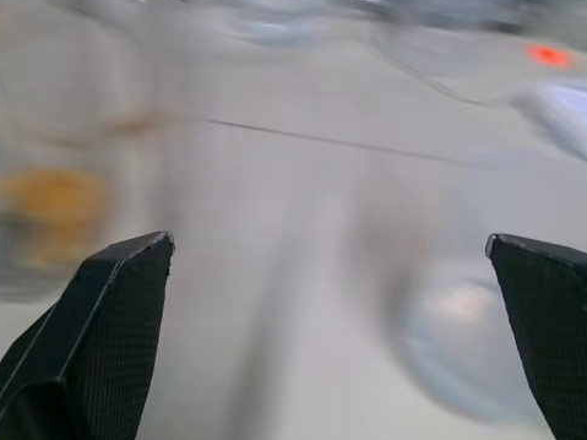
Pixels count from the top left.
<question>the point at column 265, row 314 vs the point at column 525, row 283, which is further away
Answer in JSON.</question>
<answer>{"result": "point at column 265, row 314"}</answer>
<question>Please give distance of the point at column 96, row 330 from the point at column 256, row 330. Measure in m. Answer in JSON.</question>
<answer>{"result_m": 0.213}</answer>
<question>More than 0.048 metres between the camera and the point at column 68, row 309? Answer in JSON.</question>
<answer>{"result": true}</answer>
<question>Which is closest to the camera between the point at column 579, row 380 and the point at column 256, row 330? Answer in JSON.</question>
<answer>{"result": "point at column 579, row 380"}</answer>
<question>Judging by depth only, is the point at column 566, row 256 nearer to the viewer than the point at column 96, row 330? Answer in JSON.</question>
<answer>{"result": false}</answer>
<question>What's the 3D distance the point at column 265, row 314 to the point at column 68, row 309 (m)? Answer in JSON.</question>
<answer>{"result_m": 0.219}</answer>
